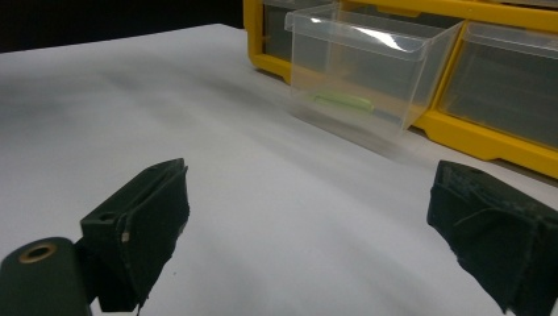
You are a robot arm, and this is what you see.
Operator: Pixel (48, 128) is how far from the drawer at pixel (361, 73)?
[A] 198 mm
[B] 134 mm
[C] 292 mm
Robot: [C]
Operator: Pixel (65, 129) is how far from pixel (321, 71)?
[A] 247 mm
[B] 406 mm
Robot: [A]
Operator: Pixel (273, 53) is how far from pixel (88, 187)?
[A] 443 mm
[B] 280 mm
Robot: [B]
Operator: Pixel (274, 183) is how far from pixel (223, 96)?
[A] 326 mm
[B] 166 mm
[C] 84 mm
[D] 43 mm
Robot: [B]
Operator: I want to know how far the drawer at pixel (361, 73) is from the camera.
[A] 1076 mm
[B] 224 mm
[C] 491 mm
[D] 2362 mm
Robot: [B]
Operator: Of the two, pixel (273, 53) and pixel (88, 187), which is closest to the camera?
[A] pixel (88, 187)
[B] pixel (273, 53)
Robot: [A]
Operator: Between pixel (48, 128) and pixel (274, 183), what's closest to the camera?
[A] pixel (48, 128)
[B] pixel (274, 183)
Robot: [B]
